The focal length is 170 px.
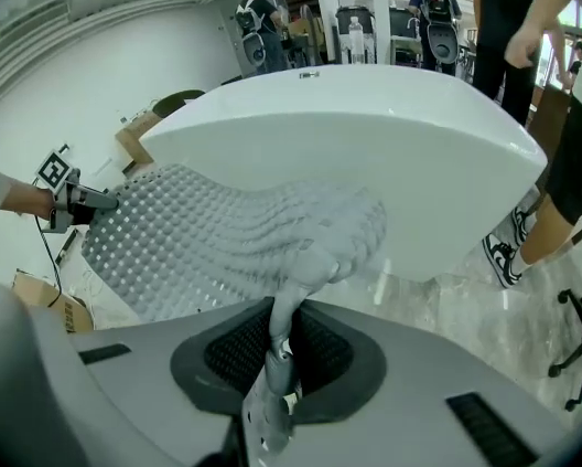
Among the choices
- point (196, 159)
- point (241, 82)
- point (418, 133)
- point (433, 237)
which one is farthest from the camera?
point (241, 82)

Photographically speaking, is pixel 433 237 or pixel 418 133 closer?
pixel 418 133

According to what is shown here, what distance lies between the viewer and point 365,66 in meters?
0.493

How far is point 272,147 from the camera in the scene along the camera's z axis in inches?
13.93

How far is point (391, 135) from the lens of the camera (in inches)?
8.94

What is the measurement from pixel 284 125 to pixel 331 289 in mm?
572

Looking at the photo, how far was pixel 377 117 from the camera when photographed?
21.5cm

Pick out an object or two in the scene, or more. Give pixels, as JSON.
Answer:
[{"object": "mat", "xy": [225, 231]}]

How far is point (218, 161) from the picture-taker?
47.6 centimetres

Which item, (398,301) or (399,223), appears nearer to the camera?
(399,223)

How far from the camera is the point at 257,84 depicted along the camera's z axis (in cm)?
73.1

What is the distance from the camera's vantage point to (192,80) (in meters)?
2.144

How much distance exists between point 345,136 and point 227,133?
0.302 meters

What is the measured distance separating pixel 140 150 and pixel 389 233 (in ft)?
9.665

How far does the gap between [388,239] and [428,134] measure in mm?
319

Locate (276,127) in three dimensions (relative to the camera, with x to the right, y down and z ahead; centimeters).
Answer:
(-3.0, -22.4, 30.8)

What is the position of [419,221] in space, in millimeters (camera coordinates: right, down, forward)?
(315, -22, 352)

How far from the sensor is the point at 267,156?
382 millimetres
